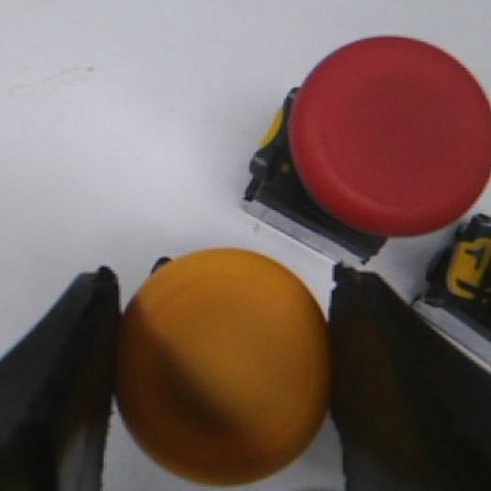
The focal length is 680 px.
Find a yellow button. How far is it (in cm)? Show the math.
Position in the image: (224, 372)
Opposite edges: (223, 249), (223, 484)
Size in the image = 484 − 249 = 235 px
Real size ≈ 3.8 cm
Distance from the camera = focal length × real size / size in the image = 680 × 3.8 / 235 = 11.0 cm
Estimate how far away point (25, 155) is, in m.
0.194
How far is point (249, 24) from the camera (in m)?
0.208
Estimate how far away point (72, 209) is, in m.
0.192
